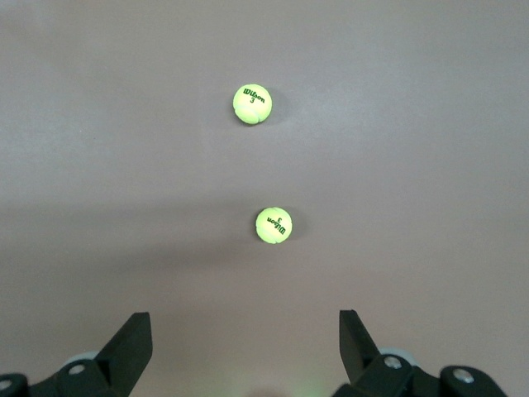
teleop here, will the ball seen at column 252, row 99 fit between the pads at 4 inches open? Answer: Yep.
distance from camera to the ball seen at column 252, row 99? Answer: 21.6 inches.
